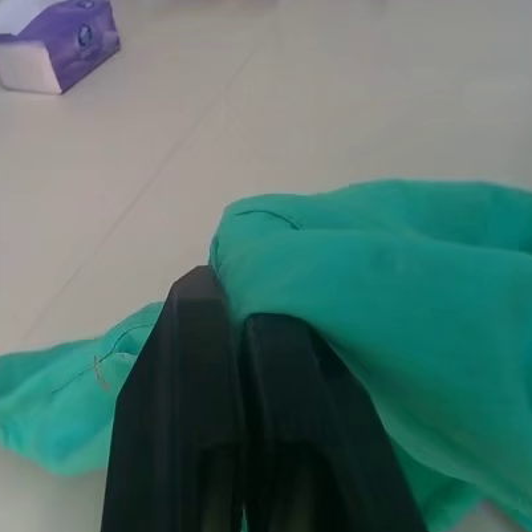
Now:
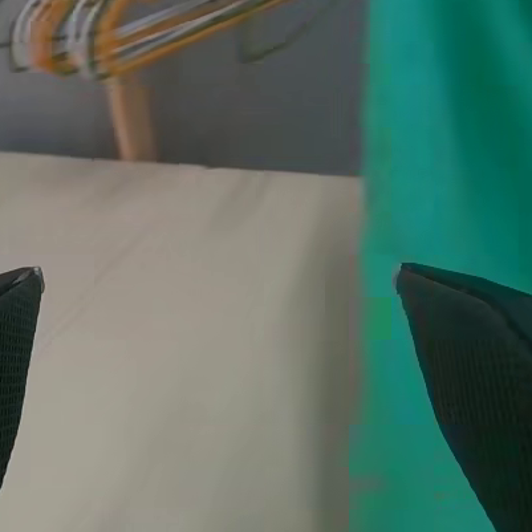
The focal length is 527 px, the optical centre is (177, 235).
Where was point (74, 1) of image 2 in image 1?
out of view
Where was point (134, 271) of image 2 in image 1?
[267, 64]
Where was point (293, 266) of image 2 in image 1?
[391, 52]
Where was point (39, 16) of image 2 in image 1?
out of view
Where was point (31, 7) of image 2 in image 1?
out of view
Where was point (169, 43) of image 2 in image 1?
out of view
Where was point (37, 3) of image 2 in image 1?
out of view
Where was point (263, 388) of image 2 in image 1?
[385, 114]
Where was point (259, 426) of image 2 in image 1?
[387, 131]
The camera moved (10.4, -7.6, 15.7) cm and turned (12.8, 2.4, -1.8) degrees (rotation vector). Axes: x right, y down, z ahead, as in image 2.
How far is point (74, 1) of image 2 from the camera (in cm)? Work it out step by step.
In image 1: out of view, so can't triangulate
Estimated depth ≈ 43.0 cm
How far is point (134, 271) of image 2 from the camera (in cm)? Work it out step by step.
In image 1: (267, 64)
Lens distortion: small
With the camera's turn undone = (267, 64) rotated by (-12.8, -2.4, 1.8) degrees = (244, 190)
Shift in x = 244 - 134 = 110 px
Pixels from centre = 244 - 177 = 67 px
Depth = (focal length * move right - pixels from centre * move ahead) / shift = (527 * 10.4 - 67 * 15.7) / 110 = (5480.8 - 1051.9) / 110 = 4428.9 / 110 = 40.3 cm
